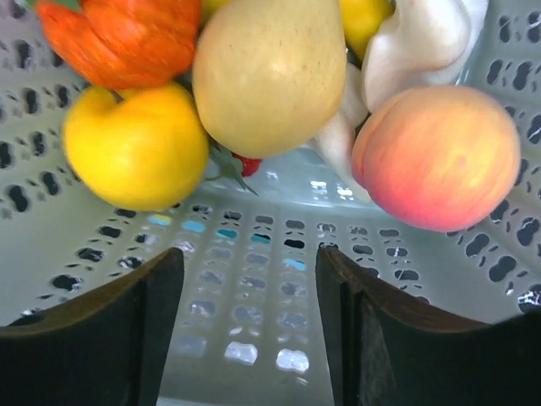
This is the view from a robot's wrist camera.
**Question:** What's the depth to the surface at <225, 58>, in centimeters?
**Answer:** 15.3 cm.

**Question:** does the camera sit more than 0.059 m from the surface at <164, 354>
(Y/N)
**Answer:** Y.

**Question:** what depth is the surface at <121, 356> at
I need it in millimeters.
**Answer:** 79 mm.

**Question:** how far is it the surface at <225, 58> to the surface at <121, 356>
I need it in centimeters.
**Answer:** 12.1 cm.

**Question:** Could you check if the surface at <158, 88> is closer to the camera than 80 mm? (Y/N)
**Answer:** N.

